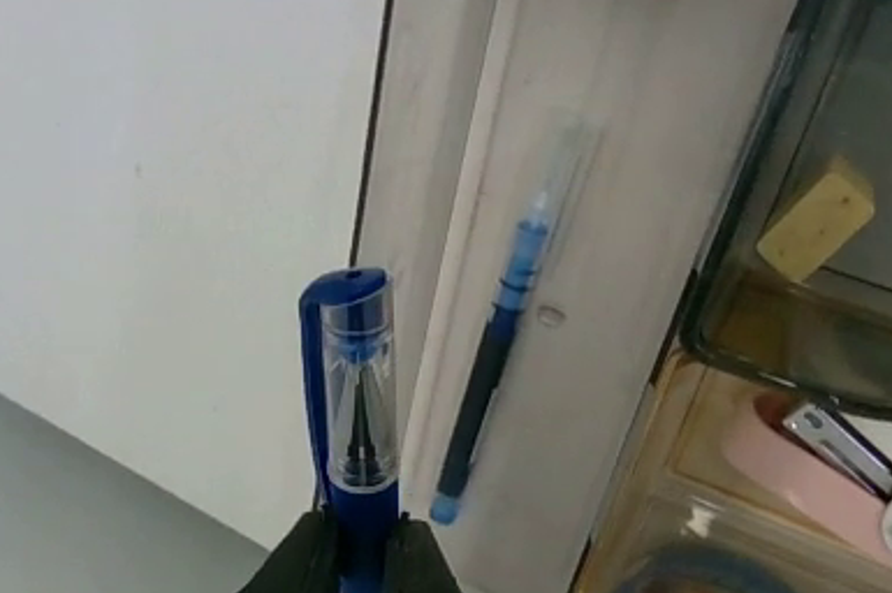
<question>If I poke the beige eraser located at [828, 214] on its right side, will it slide toward the centre of the photo? Format: JSON</question>
<answer>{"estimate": "yes"}</answer>
<question>In a selfie-style mirrored version of this photo, is the beige eraser on the right side? Format: JSON</question>
<answer>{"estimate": "no"}</answer>
